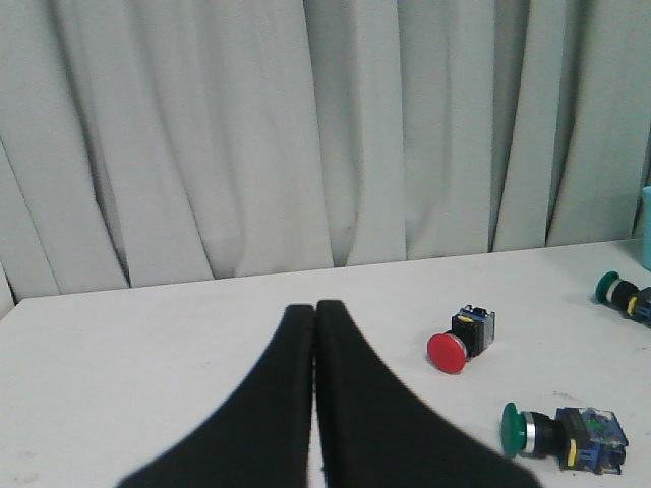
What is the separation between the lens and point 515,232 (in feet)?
2.293

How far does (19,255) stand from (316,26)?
1.547 feet

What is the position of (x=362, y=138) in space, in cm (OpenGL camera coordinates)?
(4.5, 10.2, -61.6)

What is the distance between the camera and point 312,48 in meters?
0.589

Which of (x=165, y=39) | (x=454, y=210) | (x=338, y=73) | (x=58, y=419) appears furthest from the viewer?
(x=454, y=210)

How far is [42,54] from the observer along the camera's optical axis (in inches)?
21.63

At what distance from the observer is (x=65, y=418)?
1.476 feet

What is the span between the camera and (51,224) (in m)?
0.628

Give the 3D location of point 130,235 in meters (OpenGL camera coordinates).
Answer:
(-0.250, -0.018, -0.642)

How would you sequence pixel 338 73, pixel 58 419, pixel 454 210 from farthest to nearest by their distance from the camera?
1. pixel 454 210
2. pixel 338 73
3. pixel 58 419

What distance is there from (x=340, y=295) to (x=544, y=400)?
0.262 m

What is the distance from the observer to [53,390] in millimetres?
489

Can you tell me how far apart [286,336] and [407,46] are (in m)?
0.551

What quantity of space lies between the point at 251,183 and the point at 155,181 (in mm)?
117

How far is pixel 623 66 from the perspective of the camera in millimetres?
610

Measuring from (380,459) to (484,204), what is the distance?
64.9 cm

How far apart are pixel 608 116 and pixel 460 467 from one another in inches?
27.08

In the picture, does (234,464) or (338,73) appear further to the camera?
(338,73)

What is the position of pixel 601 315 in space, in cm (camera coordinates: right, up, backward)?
(30.5, -10.4, -55.7)

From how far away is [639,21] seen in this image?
1.938 feet

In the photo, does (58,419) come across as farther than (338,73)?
No

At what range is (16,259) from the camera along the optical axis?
64.6 centimetres
